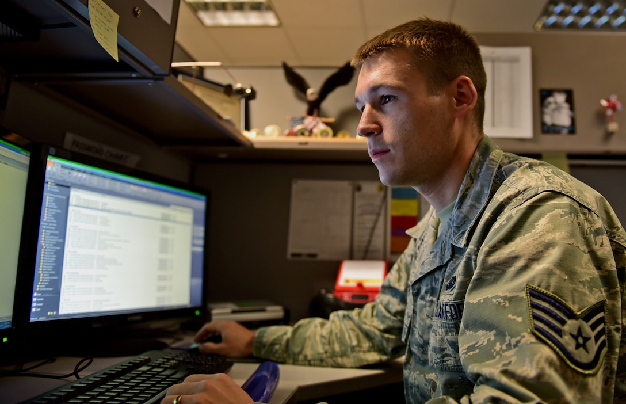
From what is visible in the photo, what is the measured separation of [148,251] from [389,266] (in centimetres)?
74

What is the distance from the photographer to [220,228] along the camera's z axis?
4.89 feet

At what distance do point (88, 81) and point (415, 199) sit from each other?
98 cm

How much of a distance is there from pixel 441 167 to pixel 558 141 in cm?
60

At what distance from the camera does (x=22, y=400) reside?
60 centimetres

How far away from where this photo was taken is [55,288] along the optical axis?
767mm

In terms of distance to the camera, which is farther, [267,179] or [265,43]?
[265,43]

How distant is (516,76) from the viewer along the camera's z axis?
1.24m

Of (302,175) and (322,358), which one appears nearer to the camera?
(322,358)

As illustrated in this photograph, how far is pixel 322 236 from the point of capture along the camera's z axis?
56.9 inches

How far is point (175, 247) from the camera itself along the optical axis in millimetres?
1100

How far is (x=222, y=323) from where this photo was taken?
3.33 ft

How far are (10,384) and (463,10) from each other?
269 cm

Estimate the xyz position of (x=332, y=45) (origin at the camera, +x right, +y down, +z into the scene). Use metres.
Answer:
(0.13, -1.07, 3.04)

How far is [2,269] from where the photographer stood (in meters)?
0.67

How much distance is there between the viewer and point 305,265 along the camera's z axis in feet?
4.73

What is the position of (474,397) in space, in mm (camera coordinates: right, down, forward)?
(183, 221, 502)

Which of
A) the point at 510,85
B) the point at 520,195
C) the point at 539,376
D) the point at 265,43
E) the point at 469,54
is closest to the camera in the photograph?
the point at 539,376

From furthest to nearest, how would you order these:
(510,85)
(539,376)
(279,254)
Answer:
(279,254), (510,85), (539,376)

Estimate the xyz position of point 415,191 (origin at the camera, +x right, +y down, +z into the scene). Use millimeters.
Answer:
(327, -32, 1417)

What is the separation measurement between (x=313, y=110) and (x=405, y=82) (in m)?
0.68

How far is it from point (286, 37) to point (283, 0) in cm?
44

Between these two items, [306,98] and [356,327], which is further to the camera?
[306,98]
